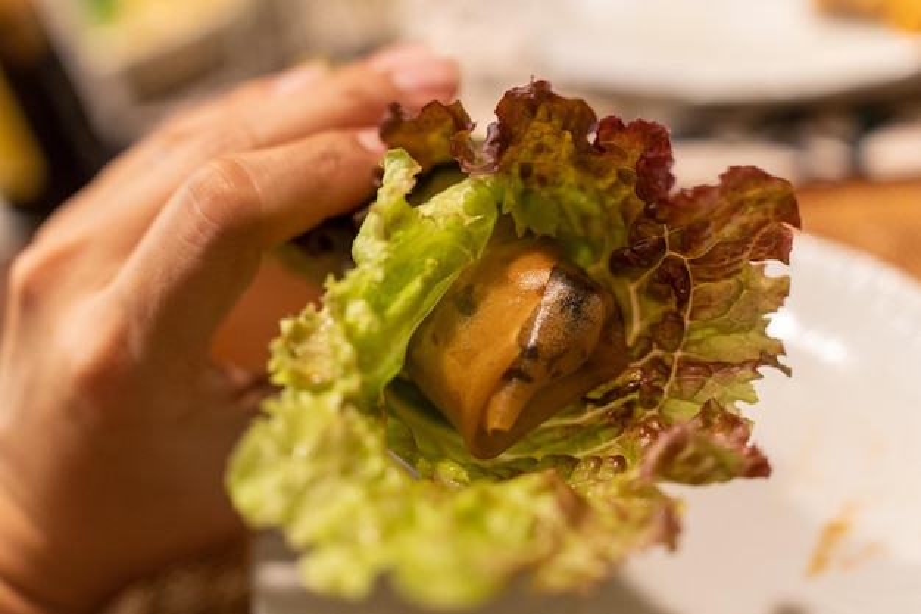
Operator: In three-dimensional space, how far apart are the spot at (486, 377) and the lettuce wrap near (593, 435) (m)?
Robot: About 0.028 meters.
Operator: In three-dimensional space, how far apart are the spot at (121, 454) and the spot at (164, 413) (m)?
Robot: About 0.018 meters.
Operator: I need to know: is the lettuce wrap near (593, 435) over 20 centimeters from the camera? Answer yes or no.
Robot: Yes.
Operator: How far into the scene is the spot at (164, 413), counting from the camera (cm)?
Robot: That's 33.6 centimeters.
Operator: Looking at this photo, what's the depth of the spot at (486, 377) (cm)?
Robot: The camera is 27.4 centimeters from the spot at (486, 377).
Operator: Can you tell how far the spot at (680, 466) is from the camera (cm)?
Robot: Roughly 25.1 centimeters from the viewpoint.
